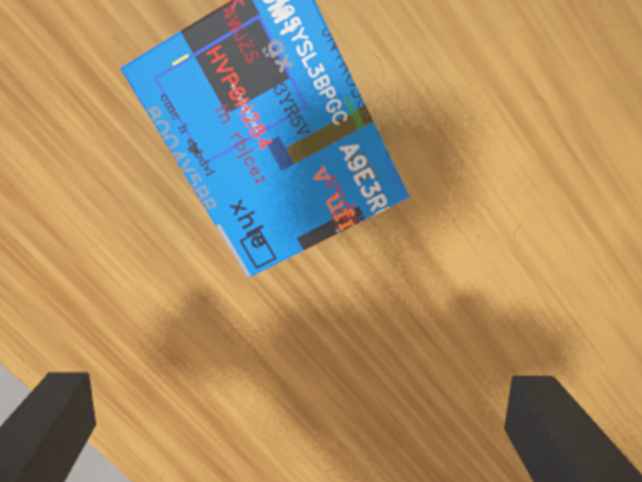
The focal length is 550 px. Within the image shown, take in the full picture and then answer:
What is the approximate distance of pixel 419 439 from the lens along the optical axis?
0.828 feet

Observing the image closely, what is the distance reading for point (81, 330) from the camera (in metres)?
0.230

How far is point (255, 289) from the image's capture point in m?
0.226

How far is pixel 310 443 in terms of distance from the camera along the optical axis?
0.251 meters

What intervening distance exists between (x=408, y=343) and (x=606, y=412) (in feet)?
0.314

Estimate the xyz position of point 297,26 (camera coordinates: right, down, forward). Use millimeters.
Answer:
(-7, -60, 153)

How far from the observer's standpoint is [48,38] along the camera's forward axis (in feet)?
0.633

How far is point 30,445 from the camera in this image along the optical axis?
0.098 metres

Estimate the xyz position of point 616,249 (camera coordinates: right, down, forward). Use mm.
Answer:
(117, 4, 226)

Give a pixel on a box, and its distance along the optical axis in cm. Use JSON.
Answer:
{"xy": [268, 123], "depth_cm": 16.1}

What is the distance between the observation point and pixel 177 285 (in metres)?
0.225

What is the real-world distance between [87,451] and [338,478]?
0.576 meters

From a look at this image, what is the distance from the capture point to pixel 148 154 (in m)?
0.207
